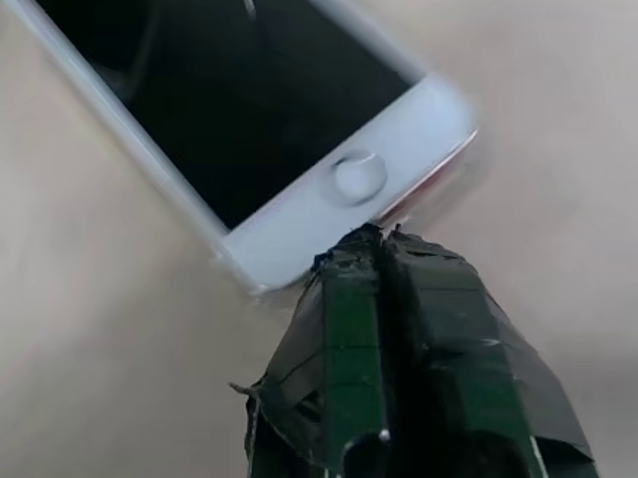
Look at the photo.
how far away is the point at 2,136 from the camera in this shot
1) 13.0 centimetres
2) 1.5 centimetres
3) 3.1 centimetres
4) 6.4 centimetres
1
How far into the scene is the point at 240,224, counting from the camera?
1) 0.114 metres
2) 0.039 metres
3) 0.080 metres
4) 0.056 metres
1
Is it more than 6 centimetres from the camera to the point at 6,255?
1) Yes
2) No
1
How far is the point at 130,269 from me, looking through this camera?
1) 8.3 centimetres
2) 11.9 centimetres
2
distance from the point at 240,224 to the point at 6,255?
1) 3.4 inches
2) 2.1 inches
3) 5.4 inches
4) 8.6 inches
2
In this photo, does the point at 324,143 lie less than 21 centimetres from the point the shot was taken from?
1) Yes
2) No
1
